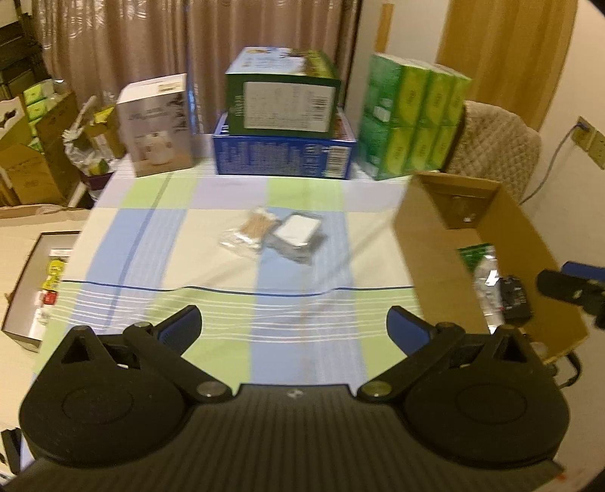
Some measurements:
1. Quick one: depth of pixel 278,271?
16.7 inches
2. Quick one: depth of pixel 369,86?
19.6 inches
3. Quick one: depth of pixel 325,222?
19.7 inches
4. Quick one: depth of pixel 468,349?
3.0 inches
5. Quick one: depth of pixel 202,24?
40.8 inches
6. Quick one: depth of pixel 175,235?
17.7 inches
